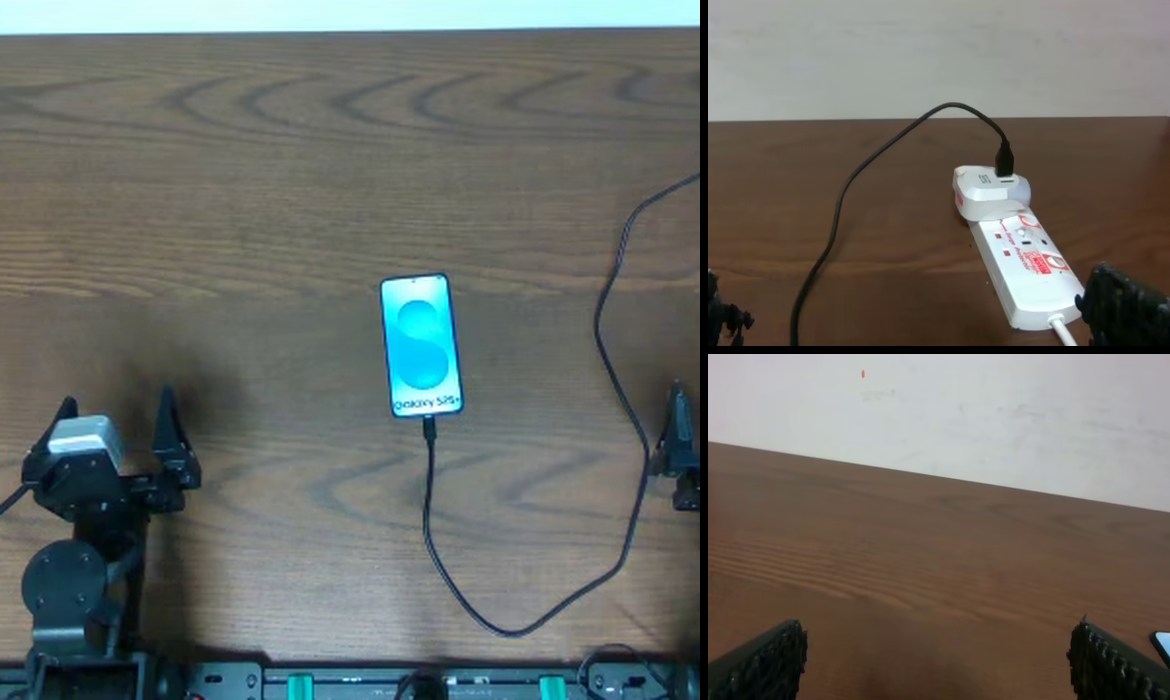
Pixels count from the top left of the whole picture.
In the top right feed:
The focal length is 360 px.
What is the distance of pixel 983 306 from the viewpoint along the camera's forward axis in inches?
11.99

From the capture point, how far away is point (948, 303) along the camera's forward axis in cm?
30.4

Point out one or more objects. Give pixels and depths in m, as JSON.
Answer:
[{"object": "socket", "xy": [1018, 261], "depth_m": 0.318}]

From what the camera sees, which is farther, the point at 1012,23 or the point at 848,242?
the point at 1012,23

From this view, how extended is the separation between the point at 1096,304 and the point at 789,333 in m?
0.24

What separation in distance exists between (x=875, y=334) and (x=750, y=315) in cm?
10.2

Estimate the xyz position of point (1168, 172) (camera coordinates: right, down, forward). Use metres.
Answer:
(0.310, -0.001, 0.533)

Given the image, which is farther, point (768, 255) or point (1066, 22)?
point (1066, 22)

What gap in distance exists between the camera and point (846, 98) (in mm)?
589

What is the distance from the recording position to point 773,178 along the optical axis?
43.8cm

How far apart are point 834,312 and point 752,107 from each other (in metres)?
0.42

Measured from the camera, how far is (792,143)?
52.1 centimetres

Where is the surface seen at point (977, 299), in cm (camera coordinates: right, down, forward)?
(3.1, 10.7, 30.9)

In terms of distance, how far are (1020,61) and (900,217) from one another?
365 millimetres

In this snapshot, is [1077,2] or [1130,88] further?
[1130,88]

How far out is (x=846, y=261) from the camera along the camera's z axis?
331mm

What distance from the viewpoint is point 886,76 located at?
1.916 ft

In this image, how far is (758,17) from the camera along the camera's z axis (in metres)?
0.50
